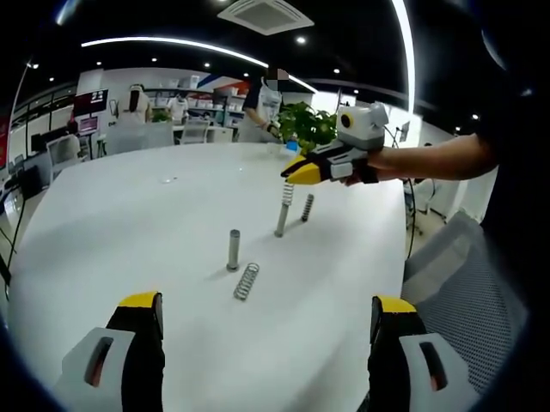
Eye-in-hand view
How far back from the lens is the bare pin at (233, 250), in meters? approx. 0.208 meters
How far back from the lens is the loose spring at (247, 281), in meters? approx. 0.205 meters
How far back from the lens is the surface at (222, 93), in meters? approx. 3.208 meters
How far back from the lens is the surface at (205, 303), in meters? approx. 0.170 meters
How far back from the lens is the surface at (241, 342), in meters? approx. 0.138 meters
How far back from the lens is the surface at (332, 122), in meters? approx. 0.770 meters
